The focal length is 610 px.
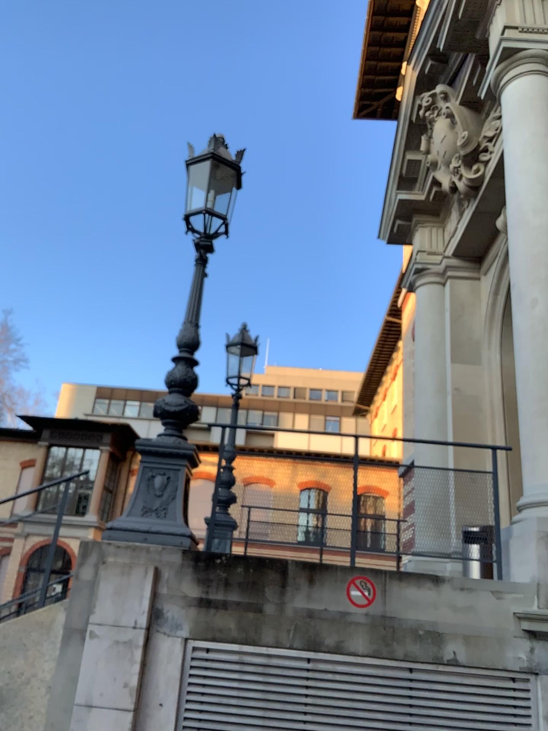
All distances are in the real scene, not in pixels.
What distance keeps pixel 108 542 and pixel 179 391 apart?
4.24 feet

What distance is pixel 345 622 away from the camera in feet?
13.2

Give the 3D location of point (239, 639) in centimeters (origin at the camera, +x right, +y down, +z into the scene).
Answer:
(-22, 184, 399)

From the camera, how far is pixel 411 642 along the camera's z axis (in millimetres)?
3982

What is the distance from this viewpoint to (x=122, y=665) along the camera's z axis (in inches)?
151

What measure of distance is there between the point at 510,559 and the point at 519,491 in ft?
2.18

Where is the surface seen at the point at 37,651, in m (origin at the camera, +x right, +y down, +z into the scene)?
(-1.57, 1.95, 4.08)

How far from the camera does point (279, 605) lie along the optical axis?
13.3 ft

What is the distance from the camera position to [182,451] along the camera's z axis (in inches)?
186

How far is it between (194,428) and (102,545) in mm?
1173

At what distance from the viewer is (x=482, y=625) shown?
157 inches

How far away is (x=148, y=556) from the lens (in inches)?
164

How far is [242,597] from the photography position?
13.3 ft

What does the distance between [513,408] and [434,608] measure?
1739 mm

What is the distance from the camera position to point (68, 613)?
4008mm

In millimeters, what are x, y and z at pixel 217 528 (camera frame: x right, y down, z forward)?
(-426, 1294, 4645)
